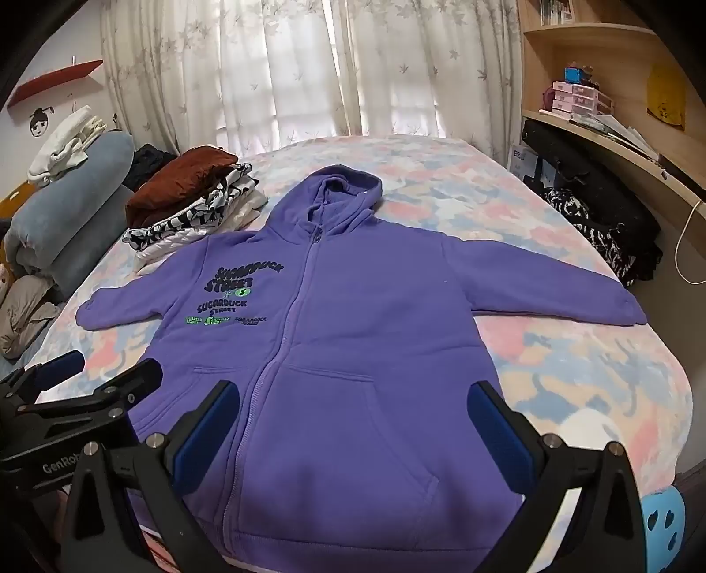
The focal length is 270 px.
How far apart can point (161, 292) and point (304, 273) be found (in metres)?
0.289

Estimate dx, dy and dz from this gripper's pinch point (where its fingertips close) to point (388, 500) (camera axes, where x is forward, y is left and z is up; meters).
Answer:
(0.047, -0.027, -0.124)

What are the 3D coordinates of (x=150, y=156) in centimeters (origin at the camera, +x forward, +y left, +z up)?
(96.6, 108.6, 78.5)

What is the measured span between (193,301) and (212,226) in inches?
7.30

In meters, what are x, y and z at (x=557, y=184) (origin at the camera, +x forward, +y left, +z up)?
(0.813, -0.853, 0.503)

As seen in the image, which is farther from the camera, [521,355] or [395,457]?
[521,355]

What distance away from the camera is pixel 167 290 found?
422 millimetres

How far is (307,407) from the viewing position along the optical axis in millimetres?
253

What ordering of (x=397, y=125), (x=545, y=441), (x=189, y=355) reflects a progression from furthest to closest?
(x=397, y=125)
(x=189, y=355)
(x=545, y=441)

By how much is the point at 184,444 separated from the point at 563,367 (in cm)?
36.6

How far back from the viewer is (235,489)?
18.0 centimetres

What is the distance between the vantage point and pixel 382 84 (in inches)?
39.86

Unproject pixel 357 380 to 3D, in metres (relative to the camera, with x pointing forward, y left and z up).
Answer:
(0.279, -0.003, -0.082)

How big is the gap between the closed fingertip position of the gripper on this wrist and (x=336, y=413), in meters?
0.139

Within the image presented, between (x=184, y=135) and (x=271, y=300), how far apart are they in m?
1.391

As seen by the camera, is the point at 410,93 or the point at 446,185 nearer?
the point at 446,185

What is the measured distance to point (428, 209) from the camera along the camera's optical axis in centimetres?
57.4

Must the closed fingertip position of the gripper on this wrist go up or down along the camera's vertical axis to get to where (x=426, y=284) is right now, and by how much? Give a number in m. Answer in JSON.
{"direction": "up", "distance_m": 0.065}

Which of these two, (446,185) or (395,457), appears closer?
(395,457)

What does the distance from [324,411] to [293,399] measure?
0.035 meters

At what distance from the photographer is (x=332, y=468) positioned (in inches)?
7.90

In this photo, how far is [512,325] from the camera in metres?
0.321

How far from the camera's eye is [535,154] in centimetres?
89.7

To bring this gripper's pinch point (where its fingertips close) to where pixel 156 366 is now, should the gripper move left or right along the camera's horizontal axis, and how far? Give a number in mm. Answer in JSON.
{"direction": "left", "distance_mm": 114}

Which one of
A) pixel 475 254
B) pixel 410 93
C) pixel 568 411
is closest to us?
pixel 568 411

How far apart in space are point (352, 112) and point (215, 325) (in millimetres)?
1296

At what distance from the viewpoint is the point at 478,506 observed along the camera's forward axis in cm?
16.0
